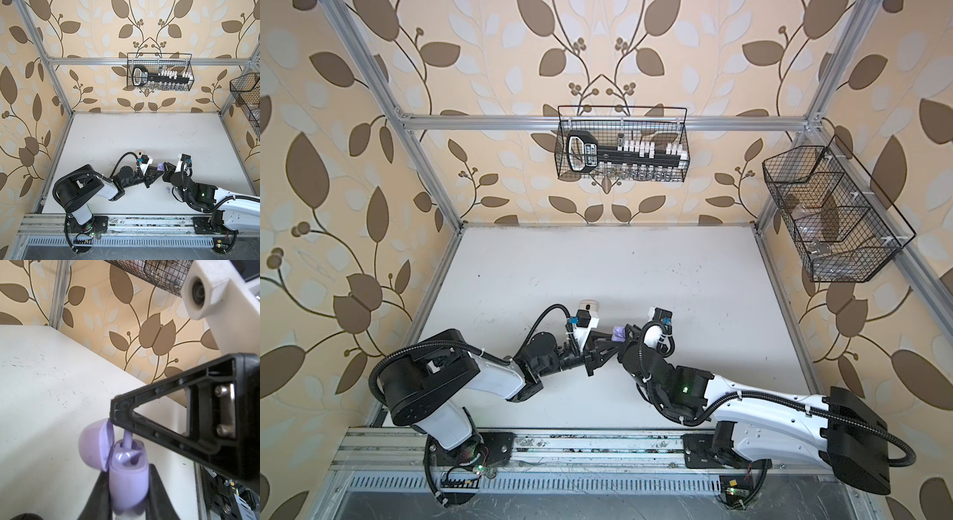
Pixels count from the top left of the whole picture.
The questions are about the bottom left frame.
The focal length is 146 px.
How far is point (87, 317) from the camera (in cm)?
67.1
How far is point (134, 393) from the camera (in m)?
0.09
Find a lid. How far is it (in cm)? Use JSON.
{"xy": [94, 447], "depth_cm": 7.7}
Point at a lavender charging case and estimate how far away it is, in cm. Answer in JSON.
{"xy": [130, 489], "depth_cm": 6.6}
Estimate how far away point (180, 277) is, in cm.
38.7
